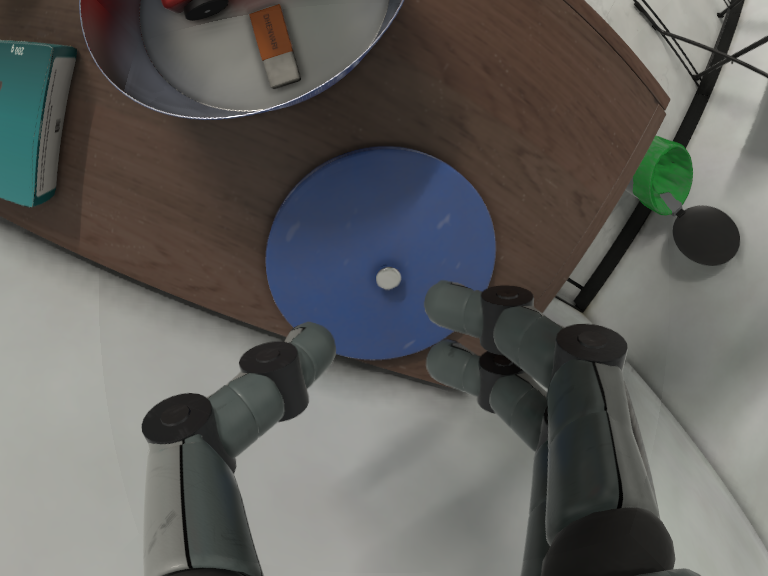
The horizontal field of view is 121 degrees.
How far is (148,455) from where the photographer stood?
0.212 ft

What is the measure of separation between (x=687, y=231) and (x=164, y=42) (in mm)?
1469

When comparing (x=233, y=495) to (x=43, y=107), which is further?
(x=43, y=107)

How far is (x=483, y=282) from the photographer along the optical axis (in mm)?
324

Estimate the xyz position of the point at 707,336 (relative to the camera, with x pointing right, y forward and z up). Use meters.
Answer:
(1.088, 0.873, -0.163)

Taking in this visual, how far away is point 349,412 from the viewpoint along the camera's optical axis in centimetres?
32.0

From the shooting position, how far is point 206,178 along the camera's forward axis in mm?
258

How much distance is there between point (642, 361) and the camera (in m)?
1.091

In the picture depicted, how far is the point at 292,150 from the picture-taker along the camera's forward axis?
25.9cm

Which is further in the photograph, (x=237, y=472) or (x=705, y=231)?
(x=705, y=231)

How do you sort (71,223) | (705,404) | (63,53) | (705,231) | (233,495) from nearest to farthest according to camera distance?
(233,495), (63,53), (71,223), (705,404), (705,231)

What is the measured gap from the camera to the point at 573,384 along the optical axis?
6.1cm

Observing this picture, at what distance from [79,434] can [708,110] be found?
200.9 centimetres

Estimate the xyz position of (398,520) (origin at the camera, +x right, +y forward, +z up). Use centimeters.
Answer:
(1.1, 23.9, -17.8)

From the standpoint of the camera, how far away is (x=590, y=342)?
0.071 m

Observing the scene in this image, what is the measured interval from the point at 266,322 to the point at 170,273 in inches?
4.05

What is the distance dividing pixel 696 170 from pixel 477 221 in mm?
1478

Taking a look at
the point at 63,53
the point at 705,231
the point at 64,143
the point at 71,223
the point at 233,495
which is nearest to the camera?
the point at 233,495

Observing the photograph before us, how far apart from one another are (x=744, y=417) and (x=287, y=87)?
1.341 metres

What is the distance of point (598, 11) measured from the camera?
88.4 centimetres

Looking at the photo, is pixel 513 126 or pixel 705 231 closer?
pixel 513 126

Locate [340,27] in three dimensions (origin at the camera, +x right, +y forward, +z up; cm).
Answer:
(-3.1, 21.4, 18.7)

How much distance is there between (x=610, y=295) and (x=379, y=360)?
4.462 ft
